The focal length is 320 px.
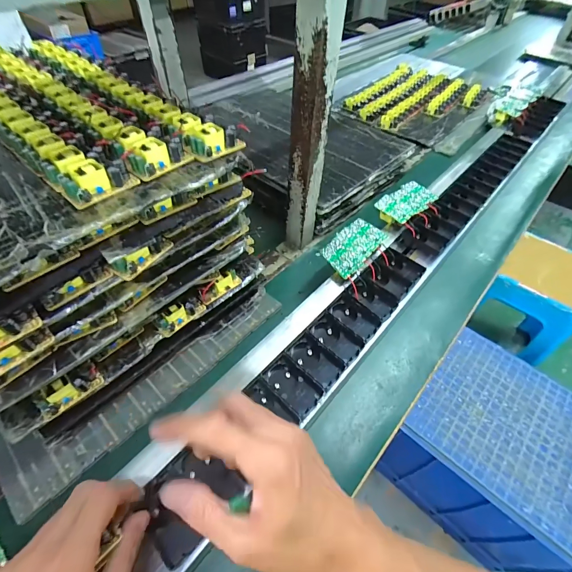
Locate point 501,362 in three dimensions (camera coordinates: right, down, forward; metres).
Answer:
(0.594, 0.210, 0.873)

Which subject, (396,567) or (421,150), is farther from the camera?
(421,150)

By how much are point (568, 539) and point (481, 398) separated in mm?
294

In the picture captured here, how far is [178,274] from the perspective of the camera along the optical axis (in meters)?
0.400

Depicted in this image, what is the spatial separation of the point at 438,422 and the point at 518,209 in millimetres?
536

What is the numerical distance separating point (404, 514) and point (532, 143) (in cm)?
107.8

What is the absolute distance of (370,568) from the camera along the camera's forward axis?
0.701ft

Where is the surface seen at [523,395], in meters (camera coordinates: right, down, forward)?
(0.618, 0.284, 0.824)

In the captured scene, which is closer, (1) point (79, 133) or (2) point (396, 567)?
(2) point (396, 567)

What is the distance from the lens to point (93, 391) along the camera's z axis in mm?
363

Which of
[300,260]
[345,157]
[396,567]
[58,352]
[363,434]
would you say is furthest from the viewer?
[345,157]

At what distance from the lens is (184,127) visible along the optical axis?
0.359 metres

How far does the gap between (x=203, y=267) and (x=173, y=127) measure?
164mm

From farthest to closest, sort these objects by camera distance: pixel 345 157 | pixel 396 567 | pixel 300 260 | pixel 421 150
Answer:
pixel 421 150 > pixel 345 157 > pixel 300 260 > pixel 396 567

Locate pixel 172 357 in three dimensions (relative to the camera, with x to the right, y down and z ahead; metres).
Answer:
(-0.163, 0.102, 0.452)

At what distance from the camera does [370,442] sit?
406 mm

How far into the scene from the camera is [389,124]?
34.89 inches

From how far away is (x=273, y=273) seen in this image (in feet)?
1.843

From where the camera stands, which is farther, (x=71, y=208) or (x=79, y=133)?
(x=79, y=133)

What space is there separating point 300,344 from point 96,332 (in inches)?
9.42

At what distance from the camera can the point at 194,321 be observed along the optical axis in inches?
17.05

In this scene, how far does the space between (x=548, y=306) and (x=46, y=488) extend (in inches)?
46.49

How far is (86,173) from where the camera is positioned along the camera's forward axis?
0.959 feet
